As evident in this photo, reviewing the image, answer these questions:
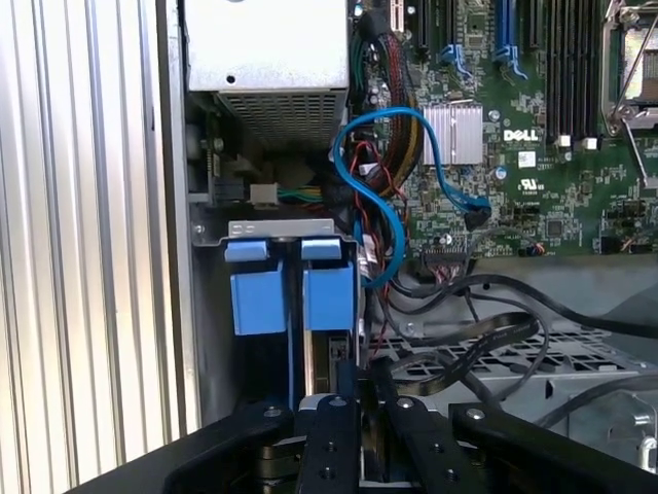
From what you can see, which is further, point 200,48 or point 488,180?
point 488,180

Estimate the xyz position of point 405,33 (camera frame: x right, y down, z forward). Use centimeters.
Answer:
(5.7, -16.0, 29.5)

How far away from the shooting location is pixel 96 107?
31.3 cm

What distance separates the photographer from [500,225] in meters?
0.312

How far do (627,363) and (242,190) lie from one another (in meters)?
0.254

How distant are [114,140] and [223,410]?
0.228m

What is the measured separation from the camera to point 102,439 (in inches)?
12.91

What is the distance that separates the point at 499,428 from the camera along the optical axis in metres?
0.095

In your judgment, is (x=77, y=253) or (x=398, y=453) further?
(x=77, y=253)

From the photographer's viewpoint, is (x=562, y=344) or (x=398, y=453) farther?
(x=562, y=344)

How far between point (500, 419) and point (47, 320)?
34.6 cm

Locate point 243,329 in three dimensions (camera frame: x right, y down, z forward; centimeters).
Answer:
(-3.6, 3.3, 17.2)

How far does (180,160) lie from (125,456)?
0.943 feet

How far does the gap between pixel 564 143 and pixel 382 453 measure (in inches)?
10.81

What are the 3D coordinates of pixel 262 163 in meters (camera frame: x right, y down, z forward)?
(-0.045, -0.061, 0.278)

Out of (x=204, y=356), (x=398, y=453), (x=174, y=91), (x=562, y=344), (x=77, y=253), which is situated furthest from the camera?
(x=77, y=253)

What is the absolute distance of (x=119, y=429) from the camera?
328mm

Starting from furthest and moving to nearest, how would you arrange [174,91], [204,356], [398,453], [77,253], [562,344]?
1. [77,253]
2. [562,344]
3. [204,356]
4. [174,91]
5. [398,453]

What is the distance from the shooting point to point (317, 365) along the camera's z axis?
18.0cm

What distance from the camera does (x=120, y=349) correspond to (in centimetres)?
32.5

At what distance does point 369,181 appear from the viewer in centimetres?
25.4

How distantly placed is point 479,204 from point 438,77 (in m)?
0.099

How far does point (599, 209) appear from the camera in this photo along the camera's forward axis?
316mm
